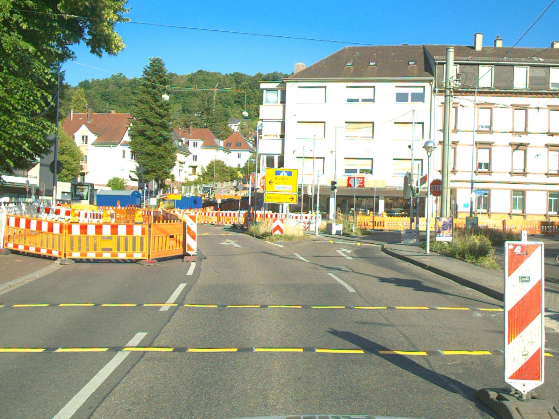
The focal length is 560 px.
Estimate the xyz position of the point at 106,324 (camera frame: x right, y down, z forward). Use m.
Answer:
(-2.28, 1.45, 7.54)

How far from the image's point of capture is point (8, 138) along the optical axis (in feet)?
56.0

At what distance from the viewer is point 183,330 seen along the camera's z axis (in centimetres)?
700

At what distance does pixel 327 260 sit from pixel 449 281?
5246 mm

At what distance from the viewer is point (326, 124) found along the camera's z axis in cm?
4909

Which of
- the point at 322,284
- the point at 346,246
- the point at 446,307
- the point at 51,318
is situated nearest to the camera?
the point at 51,318

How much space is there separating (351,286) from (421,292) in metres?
1.40

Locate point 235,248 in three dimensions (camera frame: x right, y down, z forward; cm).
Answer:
(-165, 138, 2123)

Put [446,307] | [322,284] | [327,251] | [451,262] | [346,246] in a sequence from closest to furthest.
[446,307]
[322,284]
[451,262]
[327,251]
[346,246]

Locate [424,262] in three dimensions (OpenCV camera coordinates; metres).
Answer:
(4.15, 1.43, 15.98)

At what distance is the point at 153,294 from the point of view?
32.5 ft

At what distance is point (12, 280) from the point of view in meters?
11.7

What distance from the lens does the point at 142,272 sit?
44.1 feet

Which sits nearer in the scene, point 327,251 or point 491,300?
point 491,300

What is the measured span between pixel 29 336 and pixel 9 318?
147 cm

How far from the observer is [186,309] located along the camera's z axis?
8.45 metres

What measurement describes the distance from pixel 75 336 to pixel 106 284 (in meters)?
4.79

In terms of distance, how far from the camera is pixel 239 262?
52.6 feet

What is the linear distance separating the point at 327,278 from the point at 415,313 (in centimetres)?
418

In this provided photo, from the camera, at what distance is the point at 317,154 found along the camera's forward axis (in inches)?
1939

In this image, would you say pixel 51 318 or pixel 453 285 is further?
pixel 453 285

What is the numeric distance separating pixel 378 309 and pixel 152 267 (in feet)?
24.1

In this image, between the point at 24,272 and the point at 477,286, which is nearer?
the point at 477,286
